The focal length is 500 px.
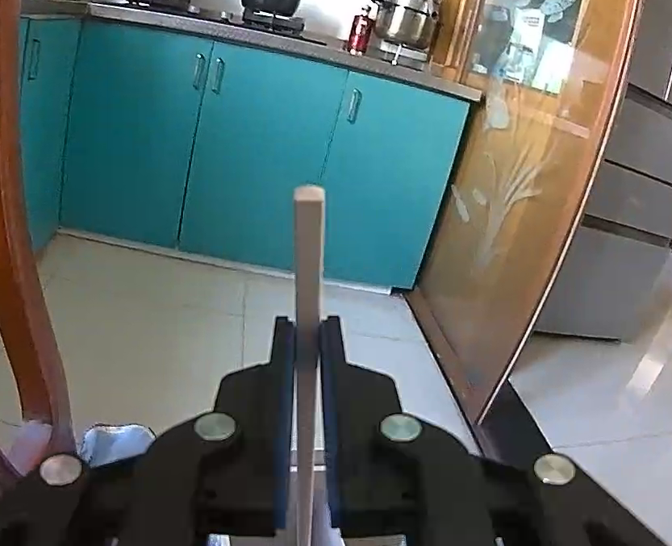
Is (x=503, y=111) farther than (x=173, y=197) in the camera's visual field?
No

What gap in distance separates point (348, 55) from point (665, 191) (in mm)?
1318

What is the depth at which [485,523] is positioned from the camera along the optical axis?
0.06 metres

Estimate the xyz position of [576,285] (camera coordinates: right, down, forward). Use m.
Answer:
(0.901, 0.070, 1.708)

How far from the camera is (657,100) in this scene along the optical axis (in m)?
1.43

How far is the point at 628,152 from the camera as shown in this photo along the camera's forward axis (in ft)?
4.91

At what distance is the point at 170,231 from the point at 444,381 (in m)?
0.99

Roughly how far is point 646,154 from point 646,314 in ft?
4.01

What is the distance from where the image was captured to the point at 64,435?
33.4 centimetres

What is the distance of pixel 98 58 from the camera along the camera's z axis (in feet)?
4.13

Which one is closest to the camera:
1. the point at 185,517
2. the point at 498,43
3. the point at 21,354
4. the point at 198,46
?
the point at 185,517

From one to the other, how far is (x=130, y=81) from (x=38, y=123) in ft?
1.08

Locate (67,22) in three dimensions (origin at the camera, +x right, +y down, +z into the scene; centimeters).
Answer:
(-74.2, -67.5, 109.5)

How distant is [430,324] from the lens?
5.342 ft

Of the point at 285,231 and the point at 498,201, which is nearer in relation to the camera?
the point at 498,201

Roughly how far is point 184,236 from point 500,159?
1.03 metres

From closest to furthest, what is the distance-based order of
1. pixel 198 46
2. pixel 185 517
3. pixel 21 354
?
pixel 185 517
pixel 21 354
pixel 198 46

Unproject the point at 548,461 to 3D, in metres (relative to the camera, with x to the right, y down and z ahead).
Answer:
(0.034, 0.031, 0.071)

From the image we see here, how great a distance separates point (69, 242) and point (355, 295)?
1007mm

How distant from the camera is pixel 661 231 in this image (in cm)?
168.2

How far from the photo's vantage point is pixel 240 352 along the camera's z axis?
130.4cm

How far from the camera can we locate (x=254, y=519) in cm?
7.0
